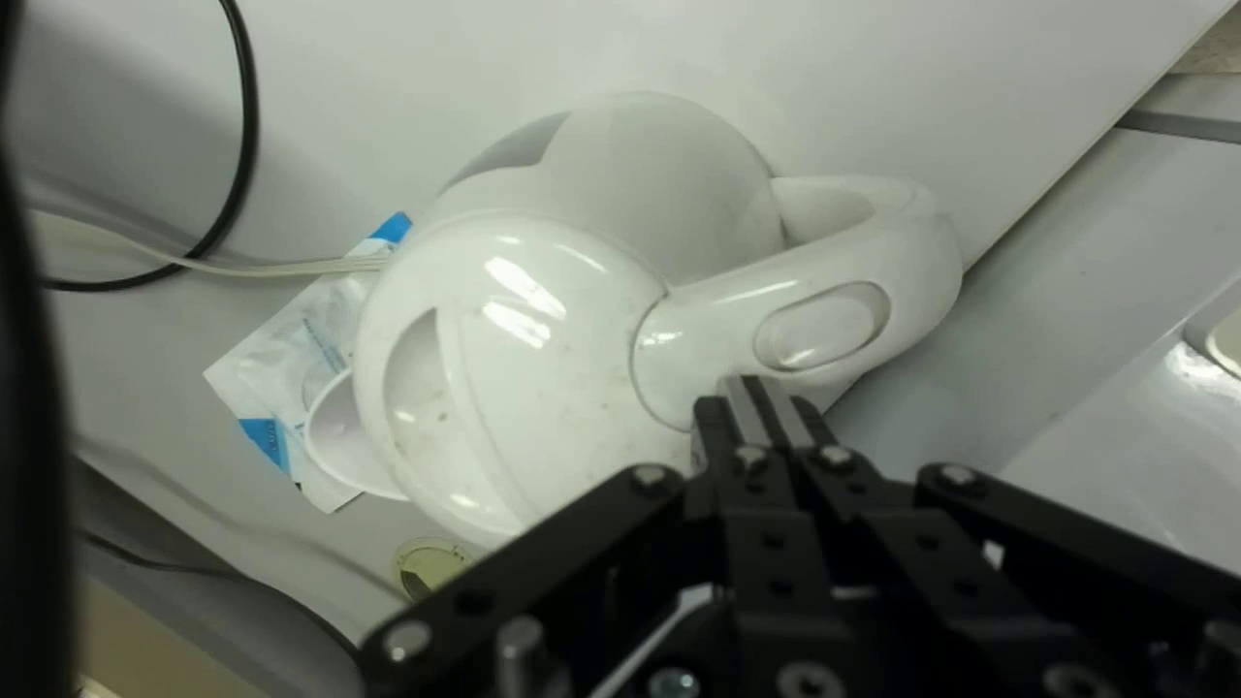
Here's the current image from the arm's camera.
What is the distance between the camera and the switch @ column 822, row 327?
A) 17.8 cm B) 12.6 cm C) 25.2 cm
A
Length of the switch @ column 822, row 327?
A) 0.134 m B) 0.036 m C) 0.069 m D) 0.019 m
B
